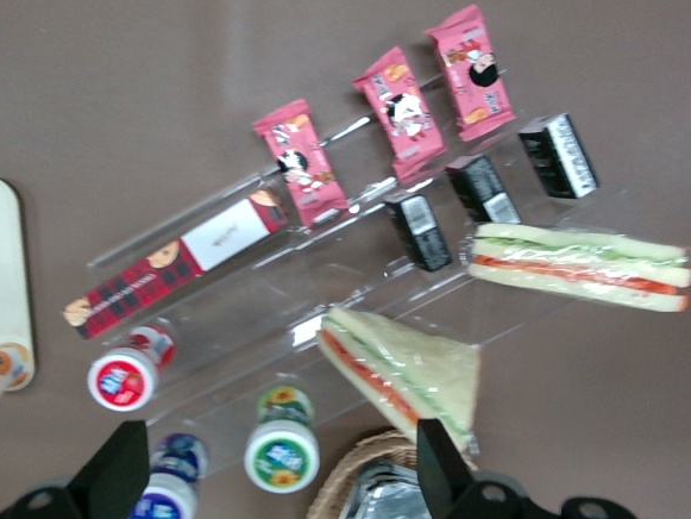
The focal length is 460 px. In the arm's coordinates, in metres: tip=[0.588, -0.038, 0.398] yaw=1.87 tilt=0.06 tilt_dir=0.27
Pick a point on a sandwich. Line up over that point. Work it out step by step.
Sandwich: at (613, 268)
Spot straight below the gripper: (309, 247)
Gap right in the image ≈ 0.225 m
Gap up in the image ≈ 0.012 m (measured in the arm's xy plane; from this camera angle, the point appears below the landing spot)
Image right, in the arm's axes = (cos(yaw), sin(yaw)) = (cos(1.87), sin(1.87)) = (-0.295, 0.956)
Image up, in the arm's axes = (-sin(yaw), cos(yaw)) = (-0.956, -0.295)
Move = gap right × image right + gap up × image up = 0.225 × (-0.295, 0.956) + 0.012 × (-0.956, -0.295) = (-0.078, 0.212) m
New position = tip + move = (0.588, -0.038) + (-0.078, 0.212) = (0.510, 0.174) m
Length of the move = √((-0.078)² + 0.212²) = 0.226 m
Lined up to begin with (within 0.02 m)? 0.226 ≥ 0.02, so no
